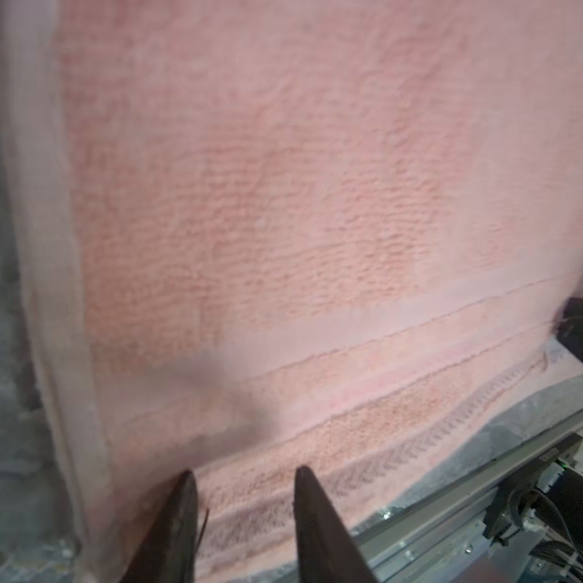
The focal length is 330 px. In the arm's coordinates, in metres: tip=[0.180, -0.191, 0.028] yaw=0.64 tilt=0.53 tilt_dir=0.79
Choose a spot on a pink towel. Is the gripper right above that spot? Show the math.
Pink towel: pixel (324, 195)
Spot straight below the gripper: (224, 459)
Gap right in the image ≈ 0.019 m
Gap up in the image ≈ 0.076 m
Image right, in the arm's axes = (cos(yaw), sin(yaw)) = (cos(0.64), sin(0.64)) = (0.802, 0.597)
Image up, in the arm's axes = (-sin(yaw), cos(yaw)) = (-0.597, 0.802)
Move = gap right * image right + gap up * image up = 0.019 * (0.802, 0.597) + 0.076 * (-0.597, 0.802) = (-0.030, 0.072) m
Goal = tip + move = (0.180, -0.191) + (-0.030, 0.072) = (0.150, -0.119) m
Length of the move = sqrt((-0.030)^2 + 0.072^2) = 0.078 m
Lined up (within 0.02 m)? 0.078 >= 0.02, so no
